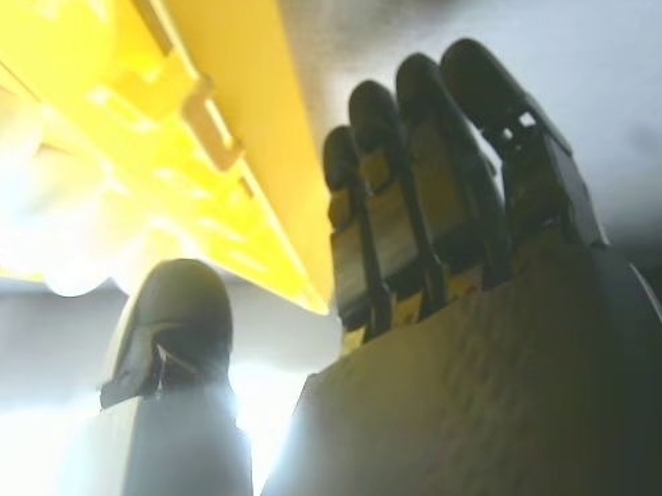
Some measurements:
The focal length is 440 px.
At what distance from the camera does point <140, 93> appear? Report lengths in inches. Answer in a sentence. The z-distance from the camera to point <140, 93> is 5.3in.
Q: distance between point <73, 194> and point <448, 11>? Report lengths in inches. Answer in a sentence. As the crow flies, point <73, 194> to point <448, 11> is 6.9in.
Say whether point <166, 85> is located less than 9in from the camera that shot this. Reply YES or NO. YES.
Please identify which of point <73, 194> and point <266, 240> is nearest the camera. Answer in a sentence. When point <73, 194> and point <266, 240> are compared by distance to the camera, the closer is point <73, 194>.
